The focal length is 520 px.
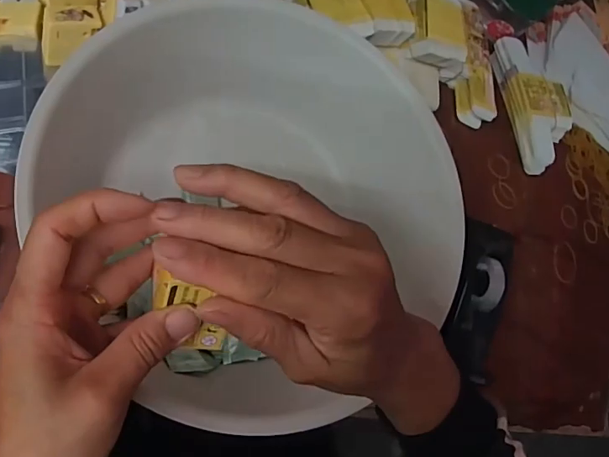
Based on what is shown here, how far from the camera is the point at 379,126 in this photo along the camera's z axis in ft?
1.405

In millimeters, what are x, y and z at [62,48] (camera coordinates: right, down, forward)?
(-179, -149, 358)

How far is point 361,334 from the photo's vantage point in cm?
21.6

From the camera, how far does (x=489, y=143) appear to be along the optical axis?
57.0 centimetres

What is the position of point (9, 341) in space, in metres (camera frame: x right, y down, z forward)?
(-0.116, 0.043, 0.177)

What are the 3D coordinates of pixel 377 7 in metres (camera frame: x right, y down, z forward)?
(0.080, -0.211, 0.464)

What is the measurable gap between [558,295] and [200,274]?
1.647 feet

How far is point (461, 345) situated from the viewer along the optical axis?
443 millimetres

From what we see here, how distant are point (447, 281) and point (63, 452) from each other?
11.71 inches

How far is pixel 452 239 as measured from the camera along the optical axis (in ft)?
1.290

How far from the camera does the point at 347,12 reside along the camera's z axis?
448mm

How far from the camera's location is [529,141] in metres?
0.555

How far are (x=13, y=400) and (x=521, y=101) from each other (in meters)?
0.575

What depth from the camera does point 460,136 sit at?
1.817 ft

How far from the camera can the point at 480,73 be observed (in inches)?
20.91
